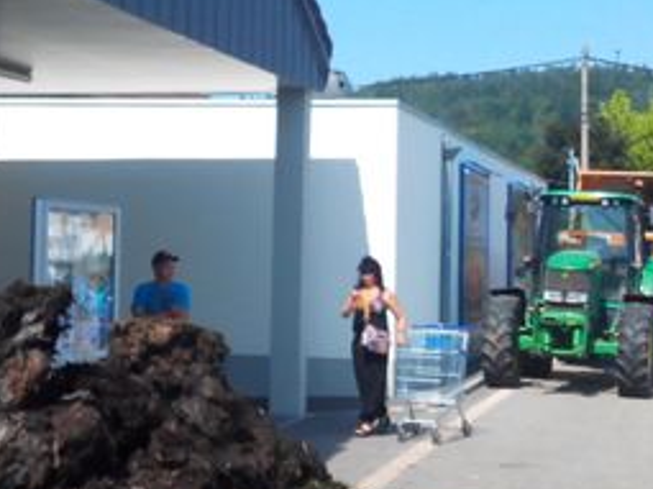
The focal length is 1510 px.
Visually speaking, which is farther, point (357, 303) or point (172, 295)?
point (357, 303)

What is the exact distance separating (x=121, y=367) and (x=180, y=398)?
0.95 feet

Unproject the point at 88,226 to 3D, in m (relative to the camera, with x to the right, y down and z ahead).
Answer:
(-2.18, -0.16, 13.83)

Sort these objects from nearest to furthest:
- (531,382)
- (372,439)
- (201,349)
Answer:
1. (201,349)
2. (372,439)
3. (531,382)

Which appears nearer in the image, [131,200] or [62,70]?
[62,70]

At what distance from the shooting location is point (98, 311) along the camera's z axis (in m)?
13.9

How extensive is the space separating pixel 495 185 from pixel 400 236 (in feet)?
31.0

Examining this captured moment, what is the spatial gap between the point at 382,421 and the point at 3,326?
9972mm

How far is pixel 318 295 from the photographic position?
1826 cm

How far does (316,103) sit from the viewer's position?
18.5 metres

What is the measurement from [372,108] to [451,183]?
15.5ft

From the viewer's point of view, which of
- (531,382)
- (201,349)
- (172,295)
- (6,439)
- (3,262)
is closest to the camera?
(6,439)

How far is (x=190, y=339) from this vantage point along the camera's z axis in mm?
6595

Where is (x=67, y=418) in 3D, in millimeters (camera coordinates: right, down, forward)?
(-900, 606, 5249)

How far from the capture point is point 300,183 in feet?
52.1

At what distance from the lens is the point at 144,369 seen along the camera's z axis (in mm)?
6310

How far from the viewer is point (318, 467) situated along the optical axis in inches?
259

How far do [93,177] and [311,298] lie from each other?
3017 mm

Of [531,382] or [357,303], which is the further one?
[531,382]

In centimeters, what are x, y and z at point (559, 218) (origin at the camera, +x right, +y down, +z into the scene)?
(341, -37, 2224)

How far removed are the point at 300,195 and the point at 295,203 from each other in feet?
0.37

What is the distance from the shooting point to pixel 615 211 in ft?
72.9

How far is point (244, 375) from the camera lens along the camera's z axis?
18.1 meters
